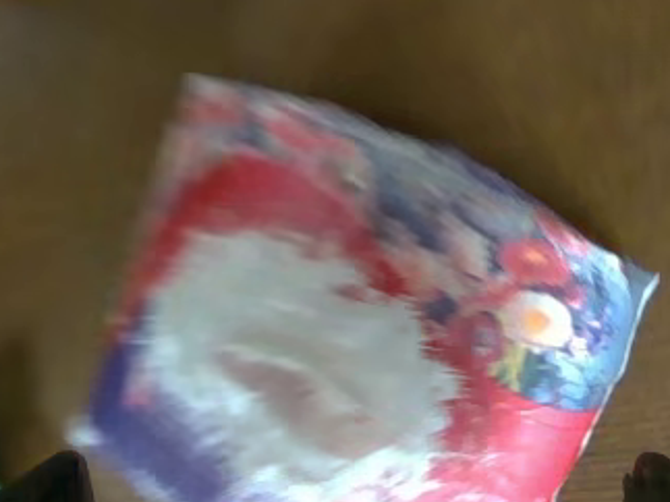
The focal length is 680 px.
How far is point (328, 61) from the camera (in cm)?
23.2
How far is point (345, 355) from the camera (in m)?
0.159
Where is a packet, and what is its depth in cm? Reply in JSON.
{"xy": [370, 341], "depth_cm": 15.7}
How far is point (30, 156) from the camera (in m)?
0.290
